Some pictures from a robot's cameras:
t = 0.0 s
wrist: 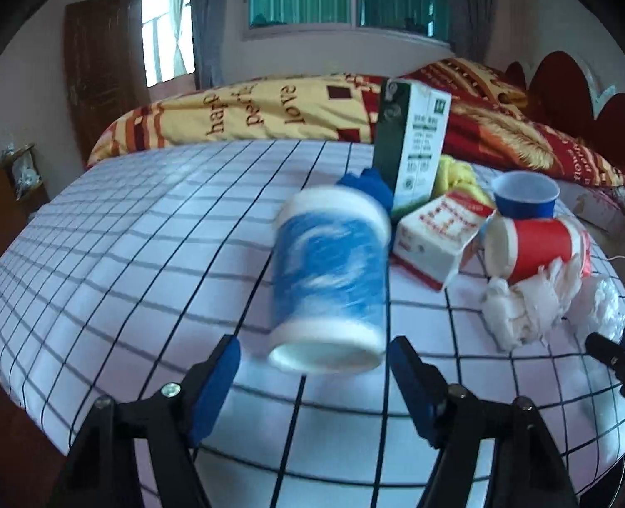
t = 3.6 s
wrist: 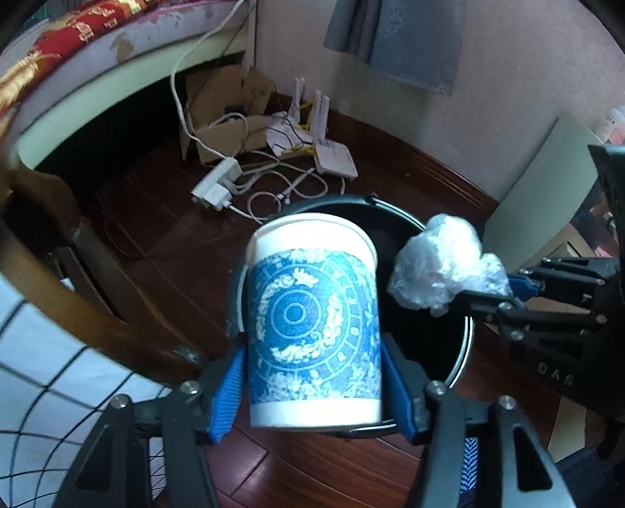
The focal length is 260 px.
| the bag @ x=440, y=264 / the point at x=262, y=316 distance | 9.9 centimeters |
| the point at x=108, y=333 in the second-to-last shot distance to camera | 13.7 centimeters |
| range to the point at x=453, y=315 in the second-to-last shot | 15.1 centimeters |
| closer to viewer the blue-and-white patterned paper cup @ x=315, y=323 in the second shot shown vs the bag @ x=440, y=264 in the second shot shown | the blue-and-white patterned paper cup |
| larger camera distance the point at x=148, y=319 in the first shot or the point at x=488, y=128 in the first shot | the point at x=488, y=128 in the first shot |
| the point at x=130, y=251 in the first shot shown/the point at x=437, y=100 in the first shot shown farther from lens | the point at x=130, y=251 in the first shot shown |
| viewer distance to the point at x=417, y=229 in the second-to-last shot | 16.7 centimeters |
